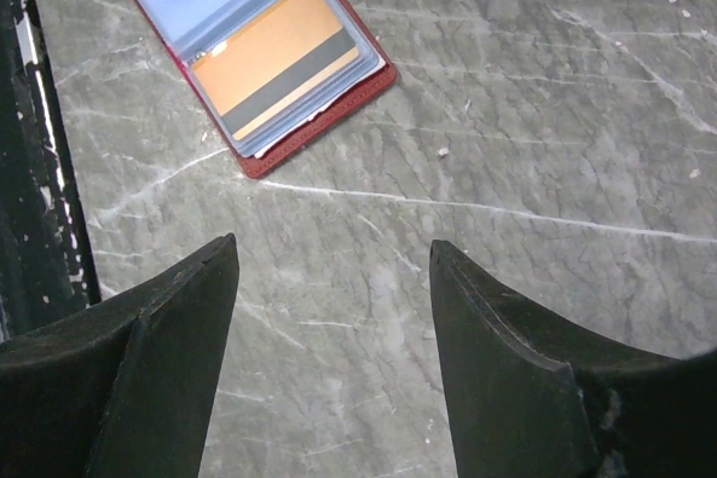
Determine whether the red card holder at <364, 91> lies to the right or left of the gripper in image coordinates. right
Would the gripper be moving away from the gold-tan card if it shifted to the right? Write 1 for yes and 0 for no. 1
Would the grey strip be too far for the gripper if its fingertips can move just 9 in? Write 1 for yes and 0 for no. 0
